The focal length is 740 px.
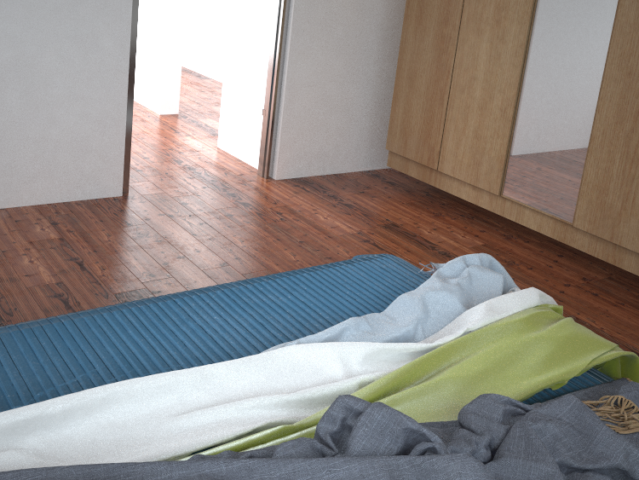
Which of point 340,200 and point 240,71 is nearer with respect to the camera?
point 340,200

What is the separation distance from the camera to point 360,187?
174 inches

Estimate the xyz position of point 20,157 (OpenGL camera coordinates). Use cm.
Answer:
(-139, 38, -343)

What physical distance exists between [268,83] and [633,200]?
2.05 meters

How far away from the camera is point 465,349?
6.46 feet

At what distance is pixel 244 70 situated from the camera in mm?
4505

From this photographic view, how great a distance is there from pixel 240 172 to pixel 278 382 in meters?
2.77

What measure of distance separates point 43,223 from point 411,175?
2.05 meters

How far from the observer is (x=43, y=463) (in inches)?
55.3

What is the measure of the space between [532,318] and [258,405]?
866 millimetres

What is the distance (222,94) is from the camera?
4749 mm

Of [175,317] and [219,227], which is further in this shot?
[219,227]

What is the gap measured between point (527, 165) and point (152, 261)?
1.84 metres

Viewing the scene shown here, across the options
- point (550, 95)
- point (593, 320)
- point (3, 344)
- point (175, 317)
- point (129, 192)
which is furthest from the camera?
point (129, 192)

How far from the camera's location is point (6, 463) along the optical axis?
138 cm

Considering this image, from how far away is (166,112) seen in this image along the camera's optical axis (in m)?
5.58

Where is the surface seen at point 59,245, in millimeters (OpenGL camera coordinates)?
(-1103, -19, -3171)

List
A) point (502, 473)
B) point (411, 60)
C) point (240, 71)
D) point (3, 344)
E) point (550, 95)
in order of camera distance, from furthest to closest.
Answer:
1. point (240, 71)
2. point (411, 60)
3. point (550, 95)
4. point (3, 344)
5. point (502, 473)

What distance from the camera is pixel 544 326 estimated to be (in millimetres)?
2109

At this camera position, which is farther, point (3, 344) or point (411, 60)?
point (411, 60)

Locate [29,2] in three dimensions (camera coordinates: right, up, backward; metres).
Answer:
(-1.29, 1.05, -3.18)

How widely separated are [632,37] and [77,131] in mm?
2559

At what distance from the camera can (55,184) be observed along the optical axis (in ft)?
11.7
